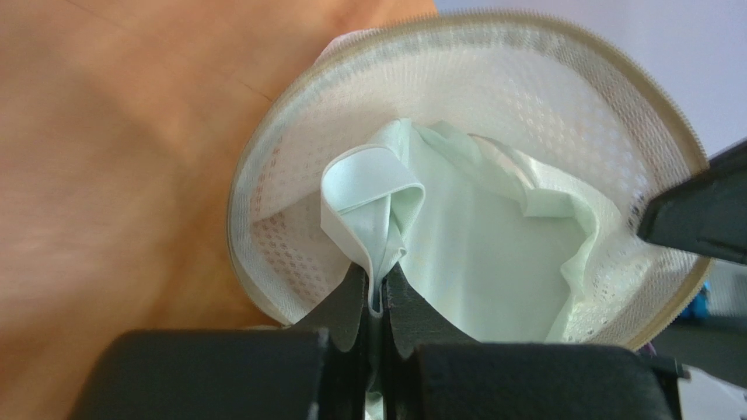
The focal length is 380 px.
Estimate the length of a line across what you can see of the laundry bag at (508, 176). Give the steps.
Real size ≈ 14.0 cm
Endpoints: (238, 165), (676, 184)
Apparent size = √((676 − 238)² + (184 − 165)²) = 438 px
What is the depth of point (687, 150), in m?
0.109
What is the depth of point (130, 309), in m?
0.125
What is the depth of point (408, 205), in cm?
12.0
